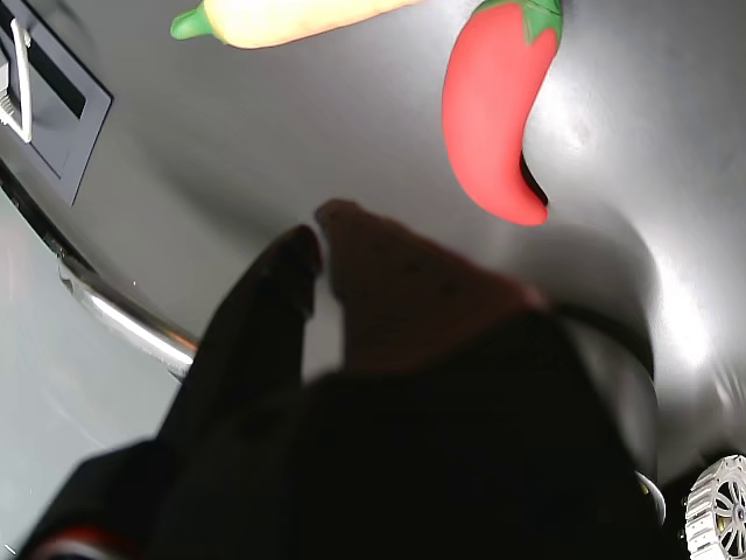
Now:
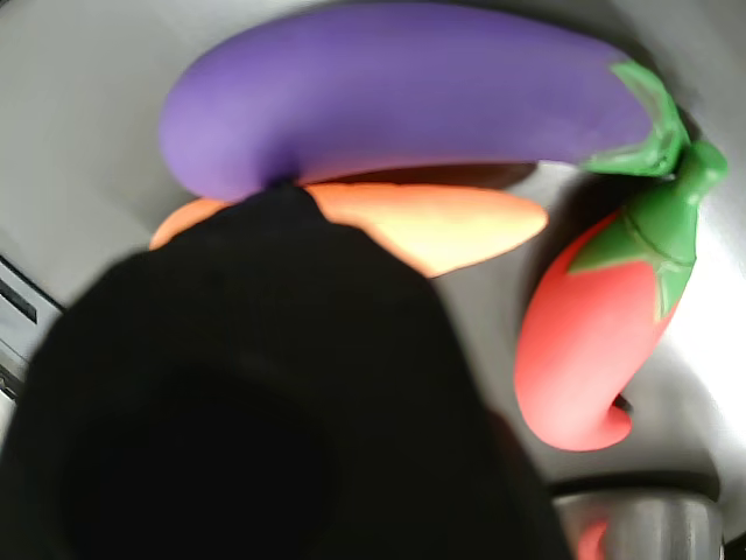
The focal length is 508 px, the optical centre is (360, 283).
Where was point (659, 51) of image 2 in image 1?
out of view
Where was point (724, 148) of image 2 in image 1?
out of view
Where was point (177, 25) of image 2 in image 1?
out of view
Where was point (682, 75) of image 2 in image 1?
out of view
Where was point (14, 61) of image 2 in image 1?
out of view
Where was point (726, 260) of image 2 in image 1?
[612, 50]
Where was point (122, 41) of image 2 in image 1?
out of view
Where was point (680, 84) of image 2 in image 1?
out of view
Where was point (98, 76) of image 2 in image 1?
out of view
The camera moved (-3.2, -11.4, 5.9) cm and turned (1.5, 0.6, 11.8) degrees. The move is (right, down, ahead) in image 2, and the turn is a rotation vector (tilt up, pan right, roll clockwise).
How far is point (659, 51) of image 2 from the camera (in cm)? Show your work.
Same point in image 1: out of view, so can't triangulate
Depth by eye: about 9.5 cm
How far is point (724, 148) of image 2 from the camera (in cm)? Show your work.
Same point in image 1: out of view, so can't triangulate
Depth by eye: about 10.4 cm
